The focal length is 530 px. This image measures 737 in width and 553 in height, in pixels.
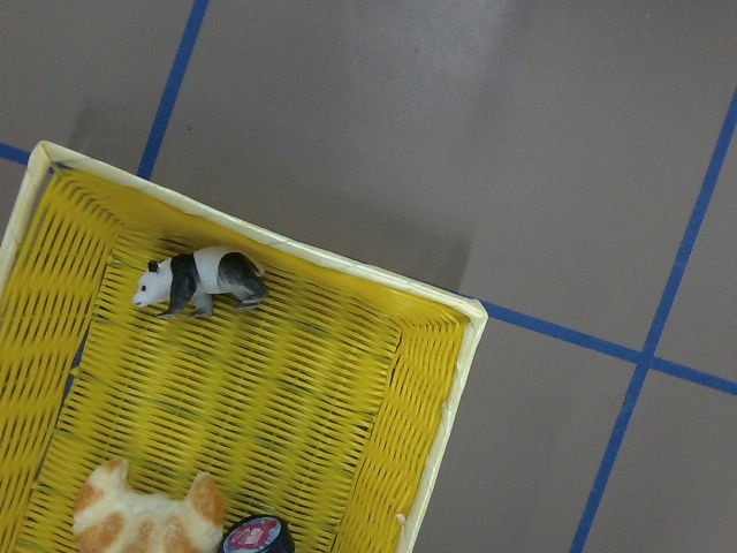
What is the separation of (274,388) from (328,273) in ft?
0.35

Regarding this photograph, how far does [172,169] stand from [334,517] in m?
0.28

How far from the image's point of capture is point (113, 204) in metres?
0.35

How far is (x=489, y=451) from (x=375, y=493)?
3.87 inches

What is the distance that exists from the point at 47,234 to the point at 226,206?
11.5cm

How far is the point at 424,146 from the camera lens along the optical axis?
15.67 inches

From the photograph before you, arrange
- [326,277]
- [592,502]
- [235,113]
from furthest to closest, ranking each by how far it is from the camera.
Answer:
[592,502], [235,113], [326,277]

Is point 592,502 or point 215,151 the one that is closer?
point 215,151

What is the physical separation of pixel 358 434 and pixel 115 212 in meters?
0.23

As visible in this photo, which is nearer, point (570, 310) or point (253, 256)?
point (253, 256)

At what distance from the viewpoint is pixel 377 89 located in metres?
0.39

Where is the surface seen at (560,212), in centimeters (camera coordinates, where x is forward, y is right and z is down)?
(40.8, 14.8, -4.8)

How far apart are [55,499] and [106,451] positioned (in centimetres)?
5.1

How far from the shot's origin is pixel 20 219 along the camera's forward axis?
1.053ft

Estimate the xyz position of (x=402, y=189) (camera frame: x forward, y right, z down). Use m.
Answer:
(0.398, 0.027, -0.065)

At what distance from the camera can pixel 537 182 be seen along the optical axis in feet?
1.33

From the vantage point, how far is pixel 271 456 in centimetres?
39.7

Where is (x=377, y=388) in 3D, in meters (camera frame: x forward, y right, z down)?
(0.396, 0.008, 0.084)

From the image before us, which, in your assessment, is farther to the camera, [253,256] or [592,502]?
[592,502]

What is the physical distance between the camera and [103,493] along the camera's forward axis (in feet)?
1.19

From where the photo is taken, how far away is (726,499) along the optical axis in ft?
1.41

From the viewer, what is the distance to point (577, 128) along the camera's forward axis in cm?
40.6

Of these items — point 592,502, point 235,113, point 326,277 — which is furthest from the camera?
point 592,502
